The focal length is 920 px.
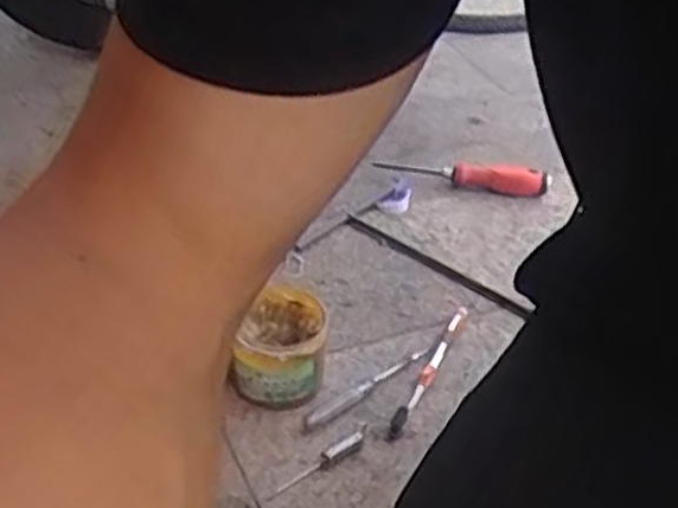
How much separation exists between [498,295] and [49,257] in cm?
75.5

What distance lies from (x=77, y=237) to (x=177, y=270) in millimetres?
28

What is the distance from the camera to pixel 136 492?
0.214 m

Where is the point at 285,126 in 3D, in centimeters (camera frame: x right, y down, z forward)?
(-1.4, -3.3, 24.2)

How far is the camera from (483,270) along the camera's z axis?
3.248 feet

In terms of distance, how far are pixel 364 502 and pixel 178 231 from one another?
52.5cm

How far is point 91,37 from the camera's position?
119.1 centimetres

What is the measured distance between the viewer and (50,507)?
0.194 metres

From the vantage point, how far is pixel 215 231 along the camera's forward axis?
0.814 feet

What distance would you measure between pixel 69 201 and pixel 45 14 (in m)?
1.067

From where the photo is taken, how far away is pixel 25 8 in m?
1.201

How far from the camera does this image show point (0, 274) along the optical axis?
243mm

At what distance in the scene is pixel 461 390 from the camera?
0.838 meters

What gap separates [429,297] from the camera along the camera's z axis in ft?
3.037

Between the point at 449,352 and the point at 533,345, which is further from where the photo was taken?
the point at 449,352

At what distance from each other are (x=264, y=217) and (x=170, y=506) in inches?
3.20

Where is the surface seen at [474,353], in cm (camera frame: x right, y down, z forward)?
(13.0, 9.5, 87.4)

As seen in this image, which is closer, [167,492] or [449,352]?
[167,492]

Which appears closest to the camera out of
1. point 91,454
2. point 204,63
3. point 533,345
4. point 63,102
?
point 91,454

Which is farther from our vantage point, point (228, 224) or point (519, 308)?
point (519, 308)

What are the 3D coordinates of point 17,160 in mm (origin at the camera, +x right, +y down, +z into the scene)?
(-372, -107, 1086)

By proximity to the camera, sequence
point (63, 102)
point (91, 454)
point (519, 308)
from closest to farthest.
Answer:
point (91, 454) → point (519, 308) → point (63, 102)

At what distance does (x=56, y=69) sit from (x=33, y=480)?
1.170m
